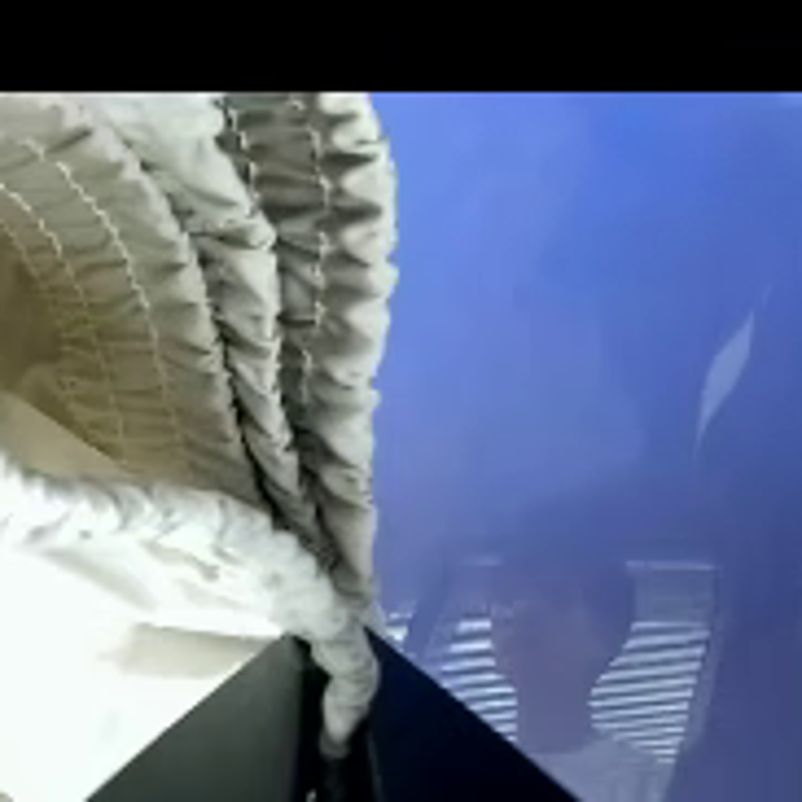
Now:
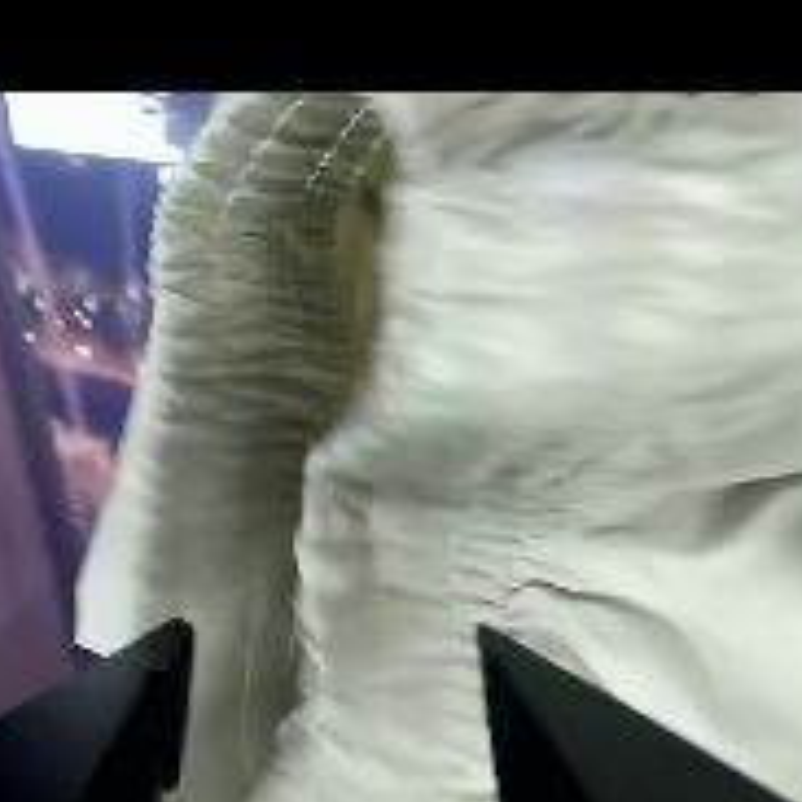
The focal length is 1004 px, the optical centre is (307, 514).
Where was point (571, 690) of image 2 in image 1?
on the gripper
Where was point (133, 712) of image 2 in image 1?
on the gripper
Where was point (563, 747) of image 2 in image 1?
on the gripper
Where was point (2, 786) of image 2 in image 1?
on the gripper
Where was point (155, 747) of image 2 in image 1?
on the gripper
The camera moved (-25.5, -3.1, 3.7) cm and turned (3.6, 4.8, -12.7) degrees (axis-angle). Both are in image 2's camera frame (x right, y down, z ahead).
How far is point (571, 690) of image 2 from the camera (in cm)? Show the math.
In image 1: it moves with the camera, so can't triangulate
Estimated depth ≈ 13.6 cm
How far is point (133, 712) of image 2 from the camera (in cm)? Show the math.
In image 1: it moves with the camera, so can't triangulate
Estimated depth ≈ 13.0 cm
